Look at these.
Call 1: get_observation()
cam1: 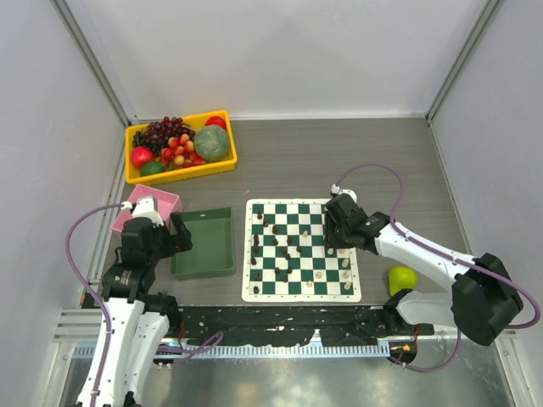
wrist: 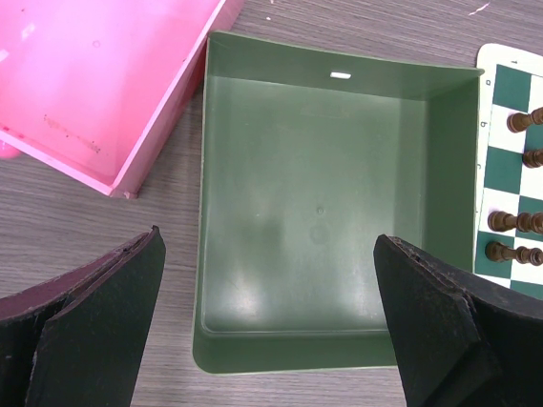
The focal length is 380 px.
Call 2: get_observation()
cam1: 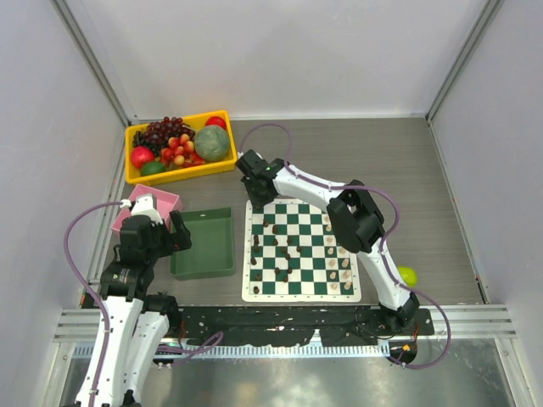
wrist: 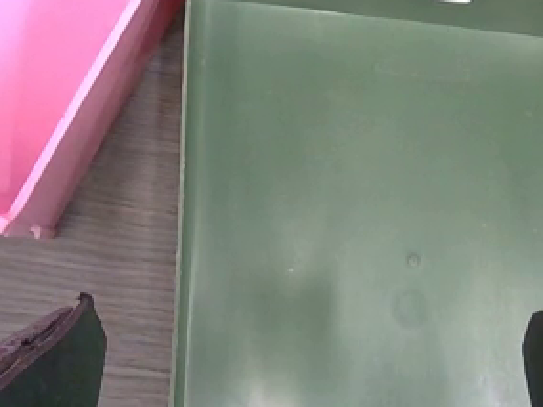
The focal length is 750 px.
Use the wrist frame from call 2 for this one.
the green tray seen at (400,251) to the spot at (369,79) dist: 68 millimeters
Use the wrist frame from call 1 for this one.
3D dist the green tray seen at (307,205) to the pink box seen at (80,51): 194 millimeters
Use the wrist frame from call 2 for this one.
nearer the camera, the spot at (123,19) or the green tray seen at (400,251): The spot at (123,19)
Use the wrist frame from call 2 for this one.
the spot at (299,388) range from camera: 280 millimeters
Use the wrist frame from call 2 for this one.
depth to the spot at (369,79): 292 millimeters
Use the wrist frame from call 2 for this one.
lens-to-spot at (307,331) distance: 282 millimeters
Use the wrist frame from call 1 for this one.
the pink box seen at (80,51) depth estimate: 257 millimeters
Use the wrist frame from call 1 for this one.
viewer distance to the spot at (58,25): 255 millimeters
